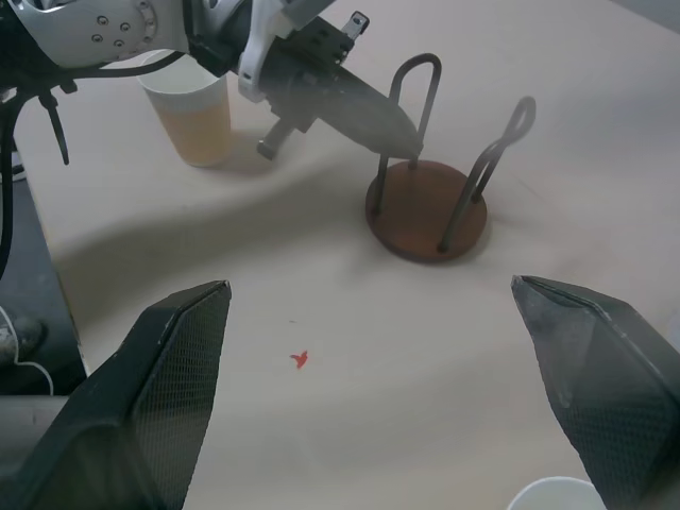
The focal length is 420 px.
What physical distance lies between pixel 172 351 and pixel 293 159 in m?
0.358

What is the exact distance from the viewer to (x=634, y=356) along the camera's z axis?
0.064 m

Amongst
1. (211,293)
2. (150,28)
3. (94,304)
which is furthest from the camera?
(94,304)

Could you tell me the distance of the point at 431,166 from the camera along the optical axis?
1.314 ft

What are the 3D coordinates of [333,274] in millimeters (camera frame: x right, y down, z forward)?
(-1, 16, 338)

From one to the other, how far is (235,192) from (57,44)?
175mm

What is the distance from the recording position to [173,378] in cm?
6.8

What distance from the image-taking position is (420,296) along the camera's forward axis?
1.081 feet

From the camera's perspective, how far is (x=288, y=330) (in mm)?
310

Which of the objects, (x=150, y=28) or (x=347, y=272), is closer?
(x=150, y=28)

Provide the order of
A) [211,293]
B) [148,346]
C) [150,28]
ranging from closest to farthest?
[148,346]
[211,293]
[150,28]

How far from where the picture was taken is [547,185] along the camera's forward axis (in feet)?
1.319

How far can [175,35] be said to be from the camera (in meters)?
0.256

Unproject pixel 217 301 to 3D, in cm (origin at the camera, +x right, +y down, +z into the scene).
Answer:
(-2.5, 1.0, 9.1)

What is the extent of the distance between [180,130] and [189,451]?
349mm

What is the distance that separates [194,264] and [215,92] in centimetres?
14.3

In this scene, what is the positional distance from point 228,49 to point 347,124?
0.274 ft

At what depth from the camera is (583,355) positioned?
74 millimetres

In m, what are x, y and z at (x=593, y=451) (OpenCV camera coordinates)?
(0.045, 0.034, 0.072)

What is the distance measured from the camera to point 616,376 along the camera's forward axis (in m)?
0.067

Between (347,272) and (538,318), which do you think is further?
(347,272)

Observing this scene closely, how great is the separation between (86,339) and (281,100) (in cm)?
23.0
